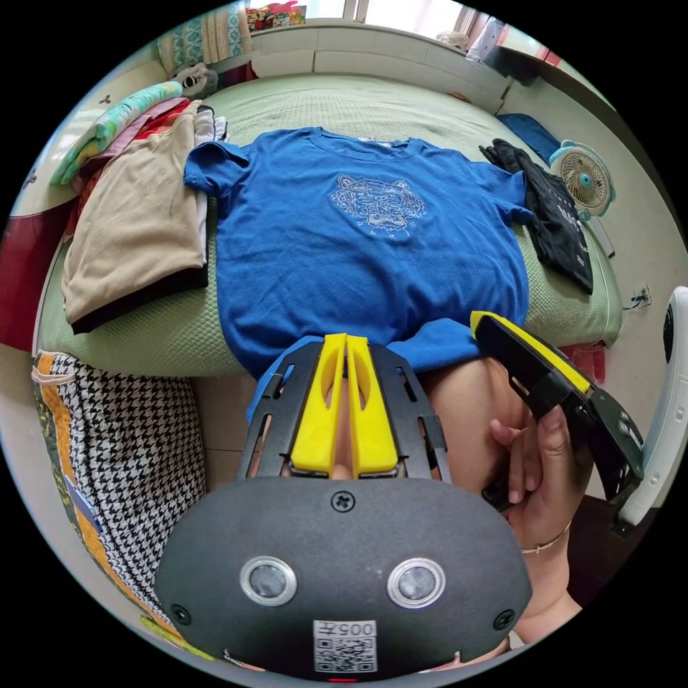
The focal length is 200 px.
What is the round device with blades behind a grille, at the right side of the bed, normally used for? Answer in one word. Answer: Cooling
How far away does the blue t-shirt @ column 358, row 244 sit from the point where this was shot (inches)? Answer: 8.4 inches.
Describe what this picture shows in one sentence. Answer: A blue t-shirt with an animal face design is spread out on a bed between piles of clothes, with black and yellow grippers in front of it and a person's hand at the right one.
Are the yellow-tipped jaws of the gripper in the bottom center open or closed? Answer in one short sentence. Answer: The gripper's jaws are closed.
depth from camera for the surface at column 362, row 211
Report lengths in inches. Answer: 8.7 inches.
